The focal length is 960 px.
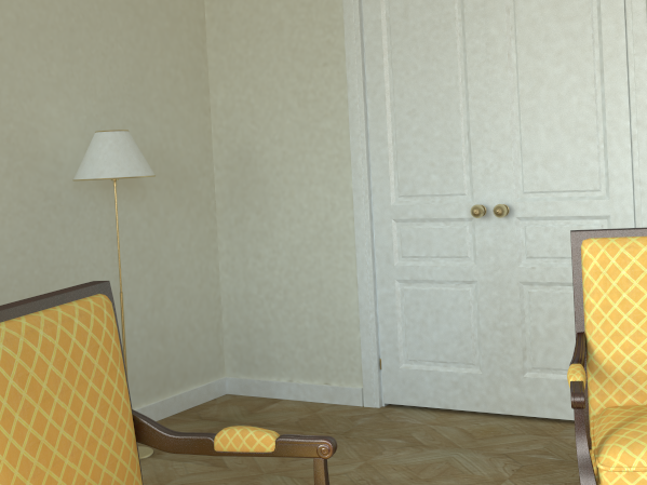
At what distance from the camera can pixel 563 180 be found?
4.62 metres

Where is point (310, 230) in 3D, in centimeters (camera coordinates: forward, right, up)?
(541, -7, 7)

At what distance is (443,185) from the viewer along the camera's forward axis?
496 centimetres

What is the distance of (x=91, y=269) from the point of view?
16.1ft

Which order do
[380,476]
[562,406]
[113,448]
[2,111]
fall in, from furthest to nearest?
[562,406] → [2,111] → [380,476] → [113,448]

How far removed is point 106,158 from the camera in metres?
4.45

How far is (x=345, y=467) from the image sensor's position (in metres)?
4.31

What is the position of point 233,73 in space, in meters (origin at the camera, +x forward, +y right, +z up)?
(5.58, -0.52, 0.99)

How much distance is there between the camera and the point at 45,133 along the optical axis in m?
4.65

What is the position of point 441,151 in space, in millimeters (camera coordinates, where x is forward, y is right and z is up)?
(4948, 613, 472)

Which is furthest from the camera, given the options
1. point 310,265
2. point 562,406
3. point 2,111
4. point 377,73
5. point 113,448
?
point 310,265

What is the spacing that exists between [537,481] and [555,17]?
216cm

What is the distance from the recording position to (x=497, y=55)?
4724mm

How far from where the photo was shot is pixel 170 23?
5.39 metres

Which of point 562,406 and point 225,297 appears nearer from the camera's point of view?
point 562,406

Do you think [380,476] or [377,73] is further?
[377,73]

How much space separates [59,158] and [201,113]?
1.12 m

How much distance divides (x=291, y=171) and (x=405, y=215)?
758mm

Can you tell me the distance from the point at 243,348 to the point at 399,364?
1031 mm

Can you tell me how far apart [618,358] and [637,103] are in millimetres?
1780

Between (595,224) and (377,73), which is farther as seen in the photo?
(377,73)

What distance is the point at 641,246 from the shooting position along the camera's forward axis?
9.80 feet

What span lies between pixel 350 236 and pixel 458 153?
0.79 meters
